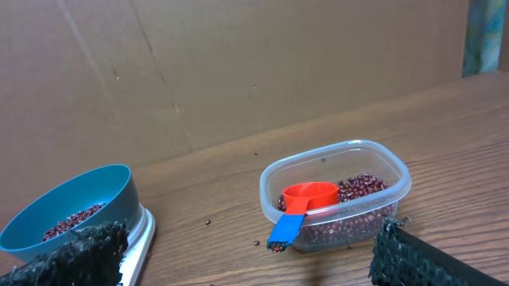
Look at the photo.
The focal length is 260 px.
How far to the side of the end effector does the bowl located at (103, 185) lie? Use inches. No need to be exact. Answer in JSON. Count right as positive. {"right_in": -10}
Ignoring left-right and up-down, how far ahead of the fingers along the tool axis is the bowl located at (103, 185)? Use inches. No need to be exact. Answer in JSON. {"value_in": 11}
